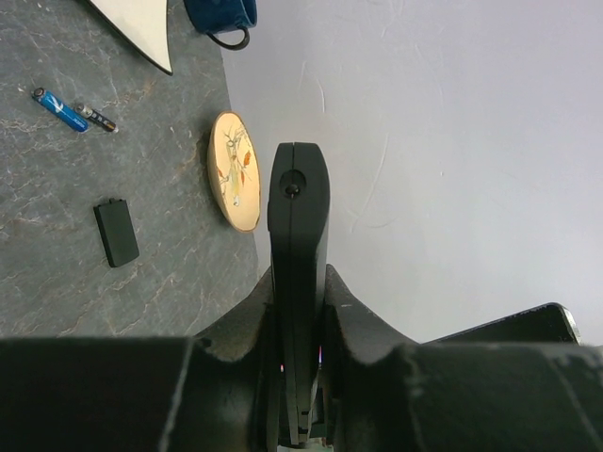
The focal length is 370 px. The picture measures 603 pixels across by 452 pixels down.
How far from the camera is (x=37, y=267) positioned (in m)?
0.255

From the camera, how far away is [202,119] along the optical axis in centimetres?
54.5

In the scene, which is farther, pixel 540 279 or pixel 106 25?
pixel 540 279

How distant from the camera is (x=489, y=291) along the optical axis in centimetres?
72.5

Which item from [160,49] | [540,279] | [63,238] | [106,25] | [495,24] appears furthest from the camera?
[540,279]

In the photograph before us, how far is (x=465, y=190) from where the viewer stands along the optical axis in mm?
685

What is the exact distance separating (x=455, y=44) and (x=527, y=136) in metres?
0.204

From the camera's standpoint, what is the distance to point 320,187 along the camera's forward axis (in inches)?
3.17

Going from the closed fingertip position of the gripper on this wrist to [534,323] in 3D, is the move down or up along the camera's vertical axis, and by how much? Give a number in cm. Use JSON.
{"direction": "down", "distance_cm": 2.4}

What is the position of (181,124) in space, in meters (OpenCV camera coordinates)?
(-0.165, -0.133, 0.480)

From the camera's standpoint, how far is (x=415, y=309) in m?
0.754

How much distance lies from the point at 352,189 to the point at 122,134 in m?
0.442

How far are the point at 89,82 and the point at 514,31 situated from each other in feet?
2.115

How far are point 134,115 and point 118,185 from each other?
0.086 metres

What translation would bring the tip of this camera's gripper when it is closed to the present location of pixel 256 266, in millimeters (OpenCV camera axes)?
(-95, 58, 563)

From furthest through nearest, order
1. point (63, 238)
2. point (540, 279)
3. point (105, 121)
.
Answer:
point (540, 279) > point (105, 121) > point (63, 238)

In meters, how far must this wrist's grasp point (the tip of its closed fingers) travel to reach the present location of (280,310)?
0.062

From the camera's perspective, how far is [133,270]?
0.355m

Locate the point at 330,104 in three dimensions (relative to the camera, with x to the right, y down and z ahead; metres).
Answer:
(0.042, -0.225, 0.680)

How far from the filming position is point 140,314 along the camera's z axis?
14.07 inches

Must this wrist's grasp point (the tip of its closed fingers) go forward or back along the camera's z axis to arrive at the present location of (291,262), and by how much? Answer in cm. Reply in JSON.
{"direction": "back", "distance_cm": 7.3}

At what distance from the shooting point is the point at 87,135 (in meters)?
0.315

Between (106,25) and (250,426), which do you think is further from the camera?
(106,25)

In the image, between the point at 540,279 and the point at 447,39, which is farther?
the point at 540,279

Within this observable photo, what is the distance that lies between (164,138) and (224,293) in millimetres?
240

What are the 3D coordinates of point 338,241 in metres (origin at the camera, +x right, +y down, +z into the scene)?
(0.062, 0.029, 0.738)

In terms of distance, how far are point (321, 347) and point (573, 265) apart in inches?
29.99
